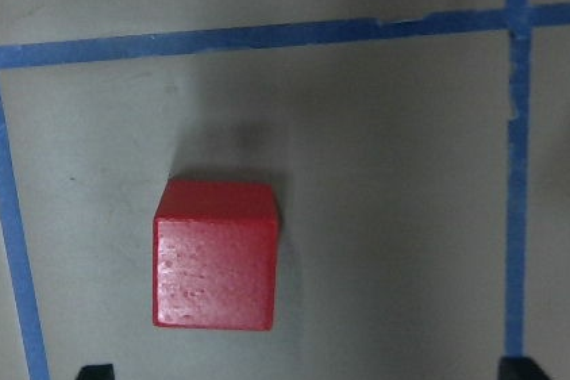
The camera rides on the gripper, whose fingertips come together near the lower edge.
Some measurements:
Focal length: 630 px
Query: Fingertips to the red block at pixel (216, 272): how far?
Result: 8.6 cm
